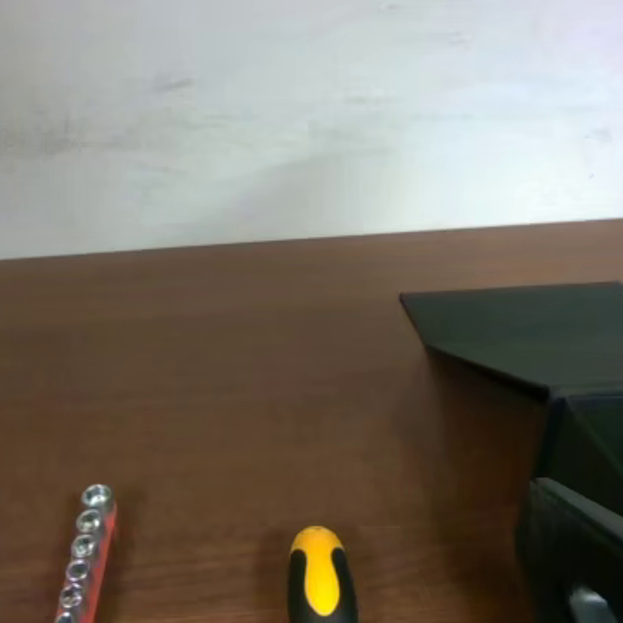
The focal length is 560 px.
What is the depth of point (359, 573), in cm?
27.0
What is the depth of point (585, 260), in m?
0.55
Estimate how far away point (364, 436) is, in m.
0.35
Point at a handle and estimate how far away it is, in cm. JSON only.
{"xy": [319, 580], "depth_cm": 23.4}
